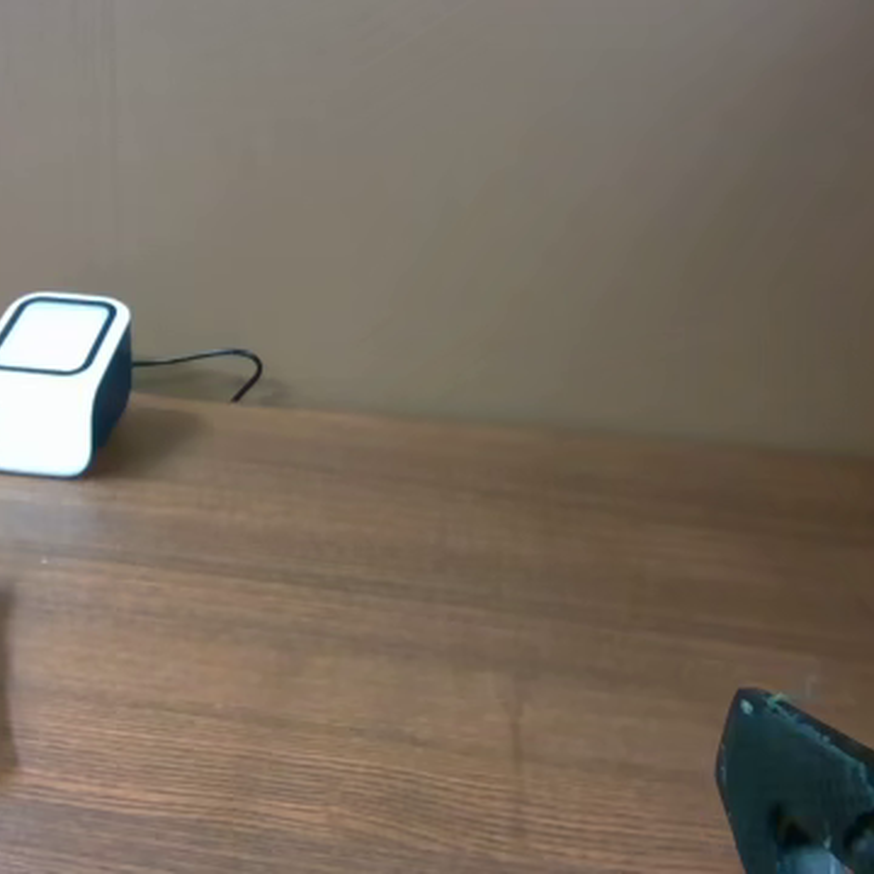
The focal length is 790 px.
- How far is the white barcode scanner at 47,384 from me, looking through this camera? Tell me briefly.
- 495 mm, roughly.
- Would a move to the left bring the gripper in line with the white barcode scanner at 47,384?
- yes
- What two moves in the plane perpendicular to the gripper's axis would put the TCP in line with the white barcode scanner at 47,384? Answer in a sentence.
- It's 188 mm to the left and 106 mm down.
